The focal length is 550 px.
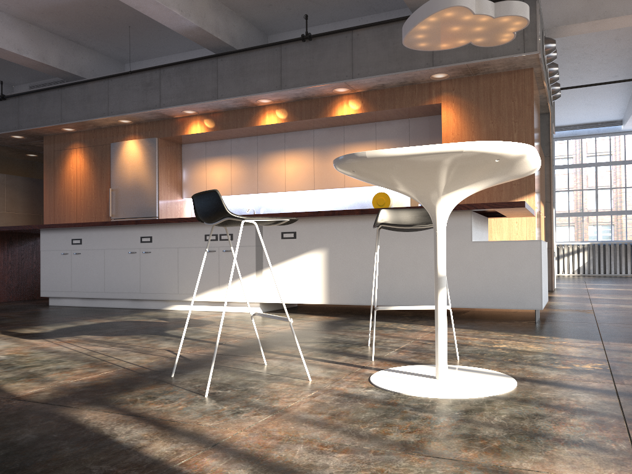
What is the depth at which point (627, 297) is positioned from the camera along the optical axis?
6862 mm

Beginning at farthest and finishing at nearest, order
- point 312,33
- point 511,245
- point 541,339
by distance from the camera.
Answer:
point 312,33 → point 511,245 → point 541,339

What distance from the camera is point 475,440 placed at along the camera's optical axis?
159 centimetres

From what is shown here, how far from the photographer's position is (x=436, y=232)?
2.37 metres

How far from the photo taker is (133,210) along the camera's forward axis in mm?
8646

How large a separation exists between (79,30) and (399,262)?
6499 millimetres

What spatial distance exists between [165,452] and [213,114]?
23.7ft

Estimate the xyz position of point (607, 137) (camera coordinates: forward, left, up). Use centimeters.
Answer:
(1438, -704, 292)

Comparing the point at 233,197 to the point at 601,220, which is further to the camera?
the point at 601,220

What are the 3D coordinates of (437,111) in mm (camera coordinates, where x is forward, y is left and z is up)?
(7151, -1281, 1800)

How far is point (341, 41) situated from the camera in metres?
6.78

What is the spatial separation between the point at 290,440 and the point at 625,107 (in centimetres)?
1365

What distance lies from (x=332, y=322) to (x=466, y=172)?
8.69ft

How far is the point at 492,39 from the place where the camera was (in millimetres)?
5352

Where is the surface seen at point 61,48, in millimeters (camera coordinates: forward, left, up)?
(8385, 4266, 3076)

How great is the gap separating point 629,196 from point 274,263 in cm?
1214

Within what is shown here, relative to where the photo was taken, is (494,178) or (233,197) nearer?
(494,178)

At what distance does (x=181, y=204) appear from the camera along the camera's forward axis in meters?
9.02

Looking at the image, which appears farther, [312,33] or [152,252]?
[312,33]

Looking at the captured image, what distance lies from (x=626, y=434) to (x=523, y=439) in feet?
1.06

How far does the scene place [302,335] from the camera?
3794 millimetres

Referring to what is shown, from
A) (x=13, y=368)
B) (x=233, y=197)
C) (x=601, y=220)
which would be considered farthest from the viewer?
(x=601, y=220)

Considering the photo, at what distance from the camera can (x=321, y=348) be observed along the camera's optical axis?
10.6 ft
